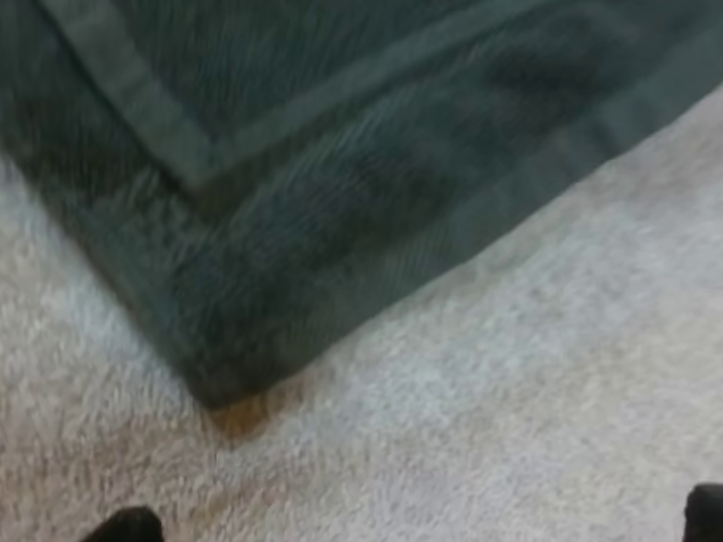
**Depth of the spot at pixel (x=681, y=449) from the viewer? Tell me briefly.**
266 mm or so.

**how far away is the spot at pixel (x=307, y=382) from the camera in this shot
Tell me briefly.**
233 mm.

**which one closer to camera, the spot at pixel (x=112, y=508) or the spot at pixel (x=644, y=504)? Tell me briefly.**
That would be the spot at pixel (x=112, y=508).

